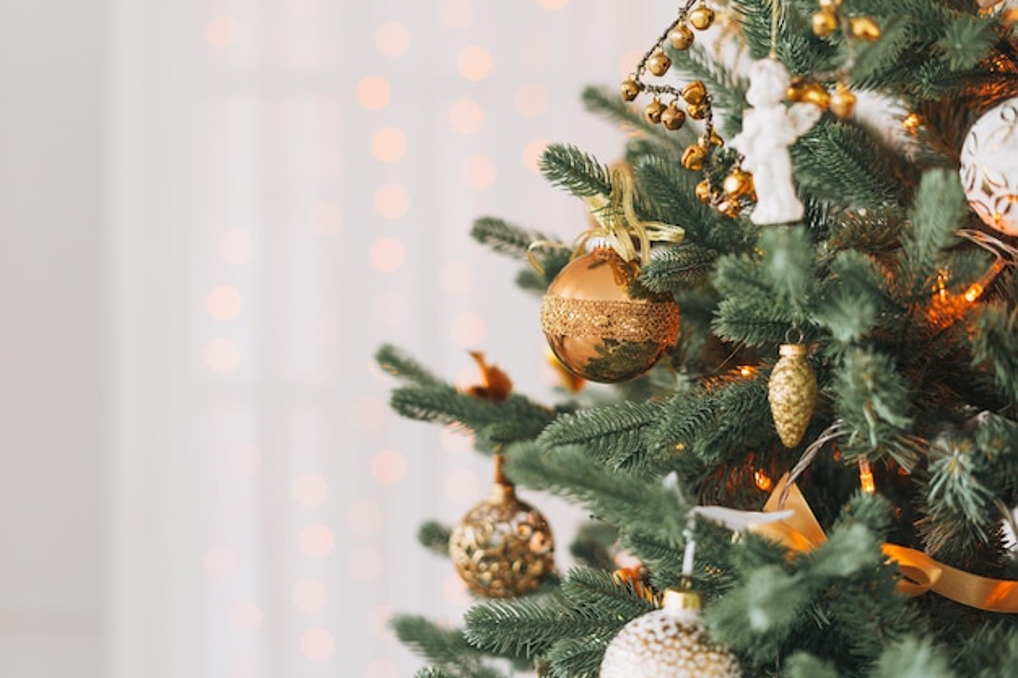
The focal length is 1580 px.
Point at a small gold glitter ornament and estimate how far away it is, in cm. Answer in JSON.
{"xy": [503, 543], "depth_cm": 104.8}
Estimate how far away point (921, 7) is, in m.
0.815
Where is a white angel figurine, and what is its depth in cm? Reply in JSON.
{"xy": [773, 142], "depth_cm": 76.5}
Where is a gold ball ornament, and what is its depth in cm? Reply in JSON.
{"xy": [607, 319], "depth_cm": 86.8}
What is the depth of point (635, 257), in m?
0.887
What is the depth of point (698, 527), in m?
0.761
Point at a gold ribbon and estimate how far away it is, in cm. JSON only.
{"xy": [617, 223], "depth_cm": 89.0}
